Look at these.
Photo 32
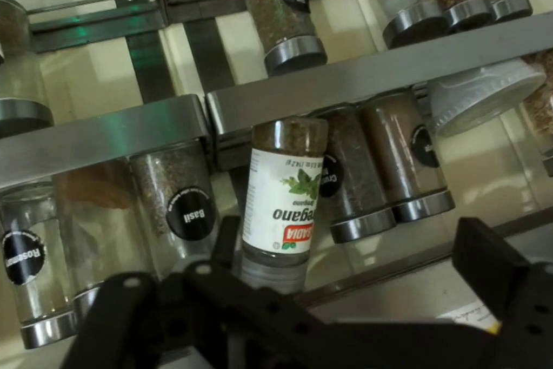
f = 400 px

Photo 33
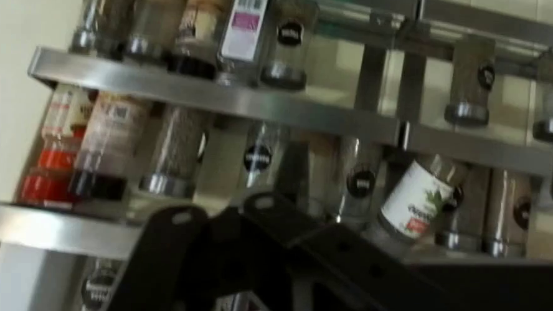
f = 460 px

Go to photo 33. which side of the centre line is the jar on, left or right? right
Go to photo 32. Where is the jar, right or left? left
